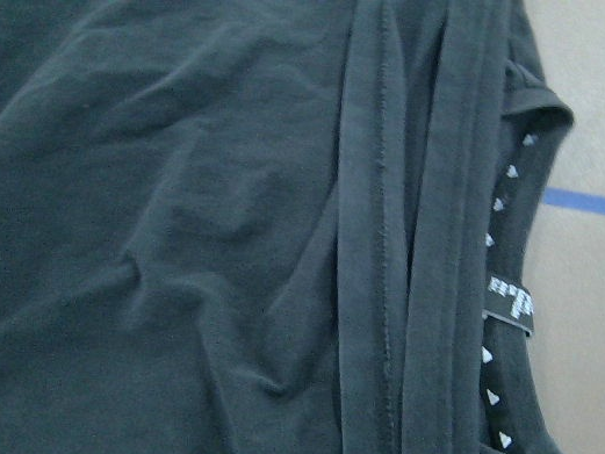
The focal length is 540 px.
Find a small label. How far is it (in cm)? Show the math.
Location: (508, 298)
Endpoints: (486, 294), (532, 312)
Span in the image = sqrt((532 - 486)^2 + (312 - 294)^2) = 49 px
Actual span: about 2.2 cm
Depth = focal length * actual span / span in the image = 540 * 2.2 / 49 = 24.2 cm
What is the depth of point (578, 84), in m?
0.30
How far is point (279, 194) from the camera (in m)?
0.27
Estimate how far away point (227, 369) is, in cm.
24.0
